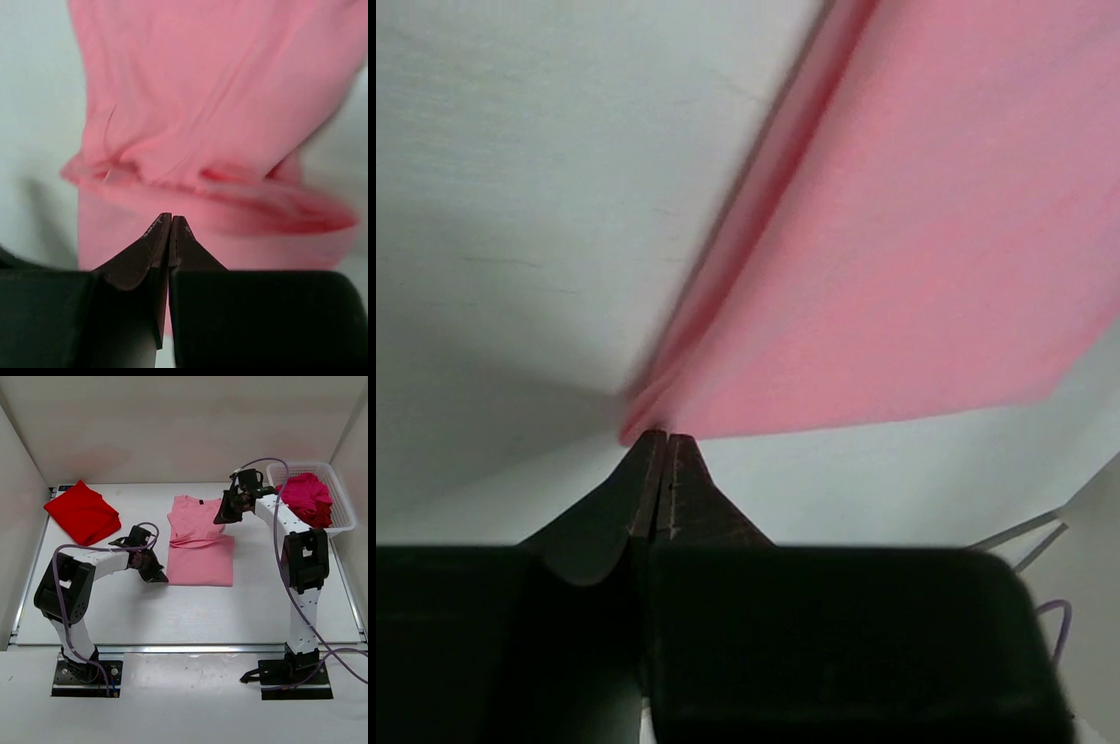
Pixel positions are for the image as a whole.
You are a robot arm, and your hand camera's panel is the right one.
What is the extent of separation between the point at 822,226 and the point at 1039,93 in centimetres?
6.7

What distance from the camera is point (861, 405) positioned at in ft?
0.720

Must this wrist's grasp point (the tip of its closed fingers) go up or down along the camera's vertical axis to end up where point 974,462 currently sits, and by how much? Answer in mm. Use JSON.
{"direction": "down", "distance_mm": 36}

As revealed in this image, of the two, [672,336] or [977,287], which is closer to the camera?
[672,336]

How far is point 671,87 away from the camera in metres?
0.103

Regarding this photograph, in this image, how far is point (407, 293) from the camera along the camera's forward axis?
0.099m

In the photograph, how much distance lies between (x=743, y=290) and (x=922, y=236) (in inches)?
2.30

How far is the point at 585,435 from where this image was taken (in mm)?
151

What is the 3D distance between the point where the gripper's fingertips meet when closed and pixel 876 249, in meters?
0.073

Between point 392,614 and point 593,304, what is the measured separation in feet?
0.326

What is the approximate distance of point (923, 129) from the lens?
0.139 metres

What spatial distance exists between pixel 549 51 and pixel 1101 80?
0.488ft

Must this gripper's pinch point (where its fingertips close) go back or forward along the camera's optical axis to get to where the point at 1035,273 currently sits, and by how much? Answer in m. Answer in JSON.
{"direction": "forward", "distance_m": 0.079}

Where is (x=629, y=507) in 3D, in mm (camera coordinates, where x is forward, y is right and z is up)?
(93, -19, -21)

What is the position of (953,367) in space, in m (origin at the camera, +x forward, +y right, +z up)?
(0.244, 0.079, 0.001)

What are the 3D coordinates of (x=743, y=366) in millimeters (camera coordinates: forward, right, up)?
(160, -1, 1)

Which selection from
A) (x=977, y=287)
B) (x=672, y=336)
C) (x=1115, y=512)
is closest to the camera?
(x=672, y=336)

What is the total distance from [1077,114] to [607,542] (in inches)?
6.66

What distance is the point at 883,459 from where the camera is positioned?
0.926ft

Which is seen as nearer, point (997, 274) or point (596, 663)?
point (596, 663)

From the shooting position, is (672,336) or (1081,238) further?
(1081,238)

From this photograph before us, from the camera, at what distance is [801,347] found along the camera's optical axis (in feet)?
0.559

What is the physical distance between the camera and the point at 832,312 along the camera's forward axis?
0.550 feet

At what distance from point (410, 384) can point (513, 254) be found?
3.3cm

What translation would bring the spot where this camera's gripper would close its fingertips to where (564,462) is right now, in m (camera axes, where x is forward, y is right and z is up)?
(0.005, -0.028, -0.005)

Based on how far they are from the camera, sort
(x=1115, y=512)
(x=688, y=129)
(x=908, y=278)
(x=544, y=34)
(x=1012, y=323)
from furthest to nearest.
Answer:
(x=1115, y=512) > (x=1012, y=323) > (x=908, y=278) > (x=688, y=129) > (x=544, y=34)

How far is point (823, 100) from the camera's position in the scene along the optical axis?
120 millimetres
